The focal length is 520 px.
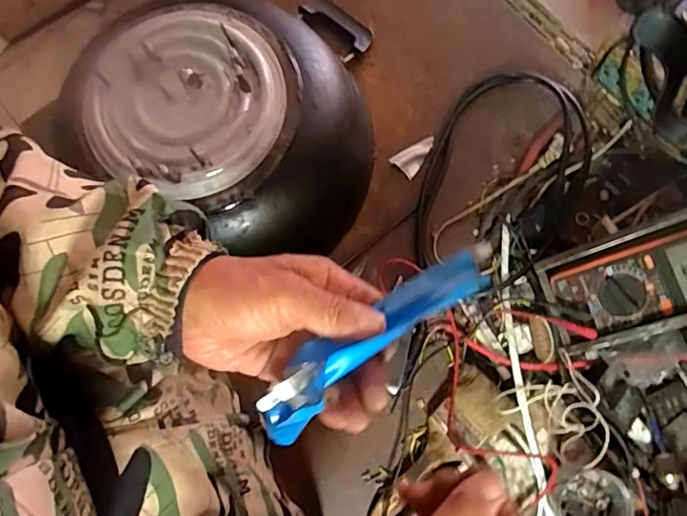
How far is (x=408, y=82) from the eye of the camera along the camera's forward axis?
0.681m

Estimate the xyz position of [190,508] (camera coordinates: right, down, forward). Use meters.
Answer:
(-0.103, 0.169, 0.362)

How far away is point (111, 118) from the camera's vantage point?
544 mm

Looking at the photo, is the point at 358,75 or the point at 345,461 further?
the point at 358,75

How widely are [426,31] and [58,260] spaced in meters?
0.560

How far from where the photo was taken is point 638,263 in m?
0.523

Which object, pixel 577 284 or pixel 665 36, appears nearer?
pixel 665 36

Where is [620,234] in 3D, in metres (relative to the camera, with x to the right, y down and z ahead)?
(0.284, -0.024, 0.522)

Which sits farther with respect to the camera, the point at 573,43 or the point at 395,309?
the point at 573,43

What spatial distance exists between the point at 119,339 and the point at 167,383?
0.381 feet

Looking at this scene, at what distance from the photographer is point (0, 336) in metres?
0.295

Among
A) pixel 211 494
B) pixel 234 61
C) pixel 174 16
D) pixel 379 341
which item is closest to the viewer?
pixel 379 341

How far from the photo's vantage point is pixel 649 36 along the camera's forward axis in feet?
1.087

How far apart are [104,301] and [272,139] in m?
0.276

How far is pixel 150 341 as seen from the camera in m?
0.313

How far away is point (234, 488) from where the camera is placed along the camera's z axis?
15.39 inches

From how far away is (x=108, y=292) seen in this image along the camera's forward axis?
28.9cm

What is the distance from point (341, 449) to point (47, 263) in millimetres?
384

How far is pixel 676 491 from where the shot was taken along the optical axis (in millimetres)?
498

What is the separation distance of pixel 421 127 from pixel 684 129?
36.4cm

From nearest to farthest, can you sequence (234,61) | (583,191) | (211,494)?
1. (211,494)
2. (234,61)
3. (583,191)

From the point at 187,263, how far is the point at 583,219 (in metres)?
0.490

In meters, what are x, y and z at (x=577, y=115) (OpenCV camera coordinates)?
(0.295, -0.179, 0.643)
